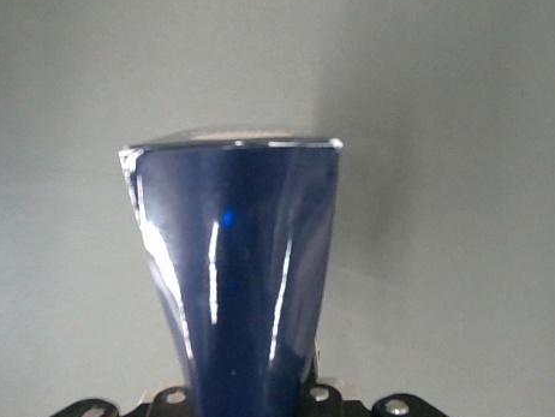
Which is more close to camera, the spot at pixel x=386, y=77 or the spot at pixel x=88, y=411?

Pretty sure it's the spot at pixel x=88, y=411.

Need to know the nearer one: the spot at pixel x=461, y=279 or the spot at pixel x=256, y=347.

I'd say the spot at pixel x=256, y=347.

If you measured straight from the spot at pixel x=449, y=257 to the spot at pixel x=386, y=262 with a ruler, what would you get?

approx 44 millimetres

